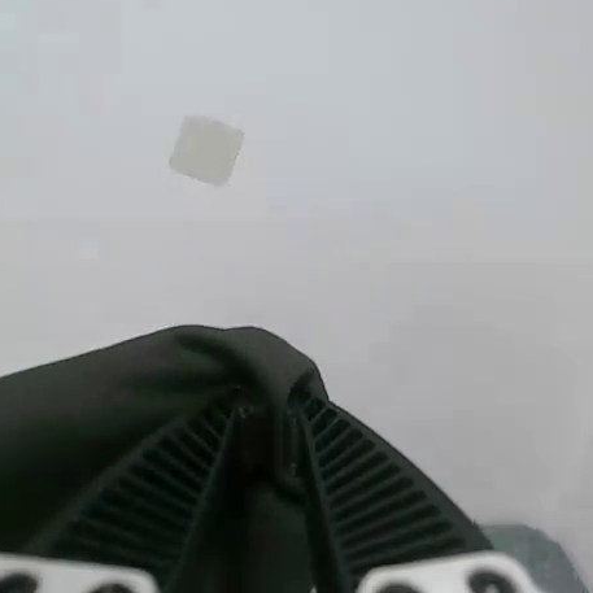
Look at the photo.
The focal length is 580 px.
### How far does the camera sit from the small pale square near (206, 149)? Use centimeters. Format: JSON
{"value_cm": 54.7}

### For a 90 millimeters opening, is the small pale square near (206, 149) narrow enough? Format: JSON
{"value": true}

